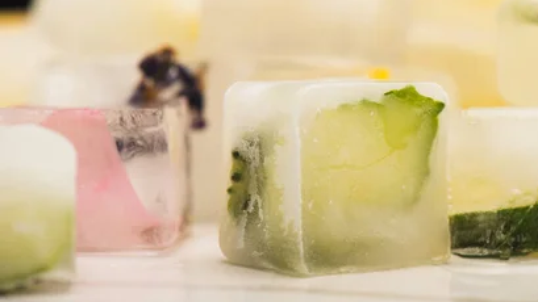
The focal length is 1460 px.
### depth of the clear ice block seen at <336, 176>
(Unit: meters) Just the number.
0.220

### Roughly how far is the clear ice block seen at <336, 176> from the green vegetable piece seen at <520, 226> in the actual scene (meters)? Just the number.
0.032

### Tell me how far into the scene the green vegetable piece seen at <520, 226> sits, measured from the camera. (Unit: meters) Just the number.
0.231

### From the viewpoint of this shot, is pixel <526, 29> under 0.61 metres away? True or false?
True.

